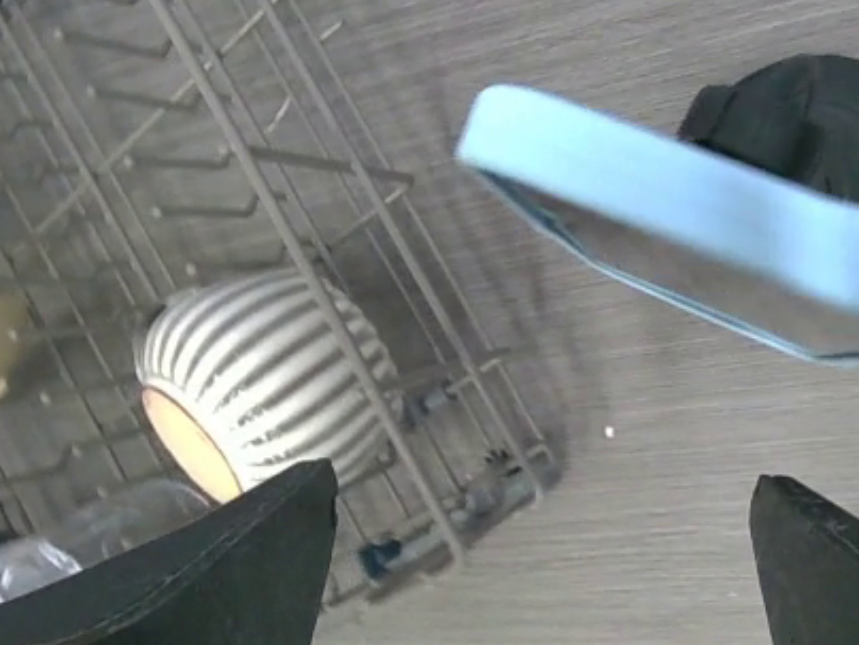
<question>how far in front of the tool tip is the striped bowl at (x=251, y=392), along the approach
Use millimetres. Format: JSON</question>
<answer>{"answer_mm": 112}</answer>
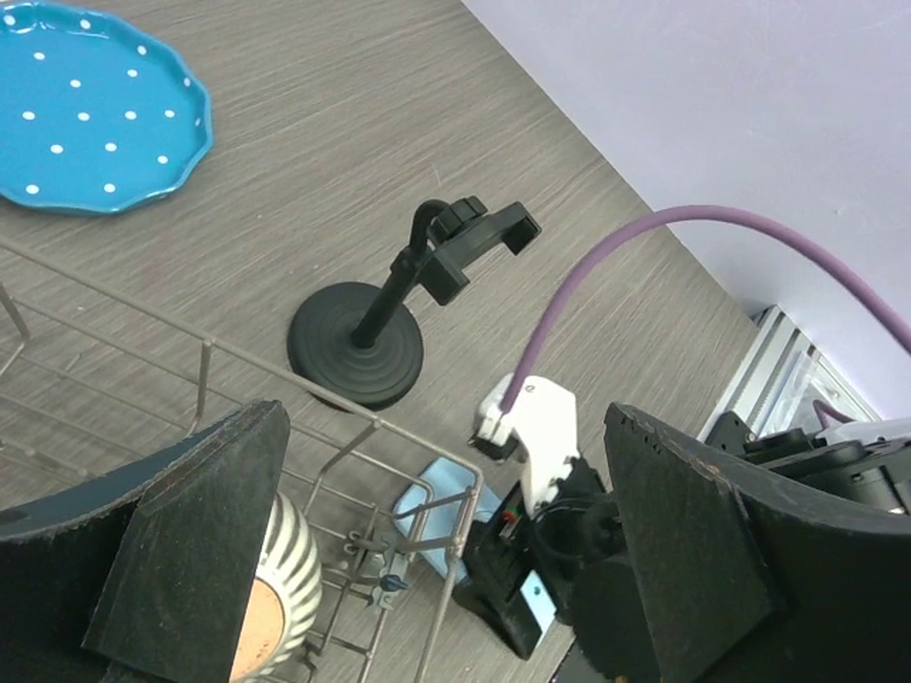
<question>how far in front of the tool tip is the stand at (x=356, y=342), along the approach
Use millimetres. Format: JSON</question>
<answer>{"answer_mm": 202}</answer>
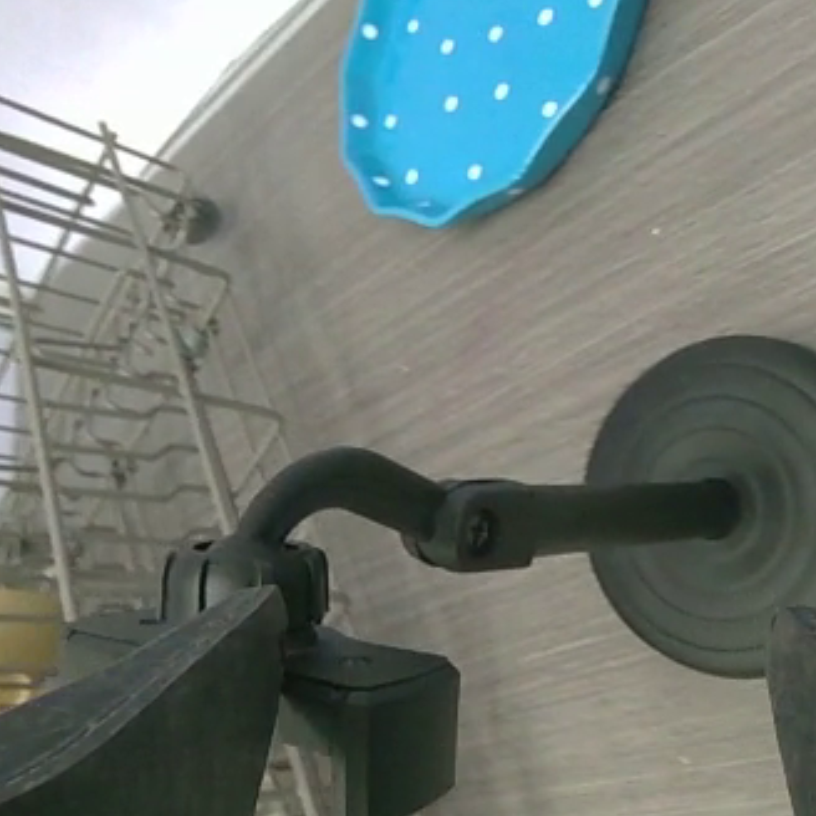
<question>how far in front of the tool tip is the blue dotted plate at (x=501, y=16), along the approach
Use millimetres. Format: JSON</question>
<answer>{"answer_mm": 386}</answer>
